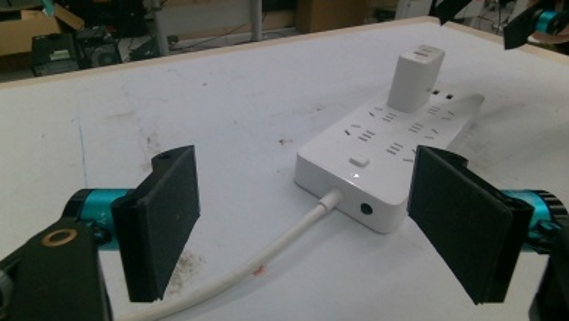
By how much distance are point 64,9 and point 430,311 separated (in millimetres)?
2845

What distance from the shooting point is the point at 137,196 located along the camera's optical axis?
0.071 meters

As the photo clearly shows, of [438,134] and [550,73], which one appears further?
[550,73]

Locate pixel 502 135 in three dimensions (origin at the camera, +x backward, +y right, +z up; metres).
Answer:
(-0.328, 0.224, 0.025)

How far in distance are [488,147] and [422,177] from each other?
10.16 inches

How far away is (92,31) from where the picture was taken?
155.5cm

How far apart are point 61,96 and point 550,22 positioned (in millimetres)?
513

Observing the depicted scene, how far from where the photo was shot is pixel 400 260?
0.205 m

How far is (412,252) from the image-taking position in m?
0.210

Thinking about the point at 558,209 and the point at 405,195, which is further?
the point at 405,195

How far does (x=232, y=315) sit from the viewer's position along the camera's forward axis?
172 millimetres

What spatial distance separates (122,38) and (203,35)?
67.7 cm

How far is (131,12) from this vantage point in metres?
2.406

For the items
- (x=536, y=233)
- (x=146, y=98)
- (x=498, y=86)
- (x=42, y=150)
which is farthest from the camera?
(x=498, y=86)

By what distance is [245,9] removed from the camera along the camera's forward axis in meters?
1.911

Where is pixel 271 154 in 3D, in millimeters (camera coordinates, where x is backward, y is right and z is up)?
(-286, -12, 5)

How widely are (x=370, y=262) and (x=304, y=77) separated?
28.1 centimetres

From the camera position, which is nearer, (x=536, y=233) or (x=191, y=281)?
(x=536, y=233)

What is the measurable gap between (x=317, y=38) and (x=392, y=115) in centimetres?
30.9

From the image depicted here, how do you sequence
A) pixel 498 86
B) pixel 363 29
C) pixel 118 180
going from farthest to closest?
pixel 363 29
pixel 498 86
pixel 118 180

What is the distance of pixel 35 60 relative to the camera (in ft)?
4.056

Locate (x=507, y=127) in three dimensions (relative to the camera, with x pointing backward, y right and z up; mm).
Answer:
(-342, 238, 36)

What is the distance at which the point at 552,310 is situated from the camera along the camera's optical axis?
66 mm
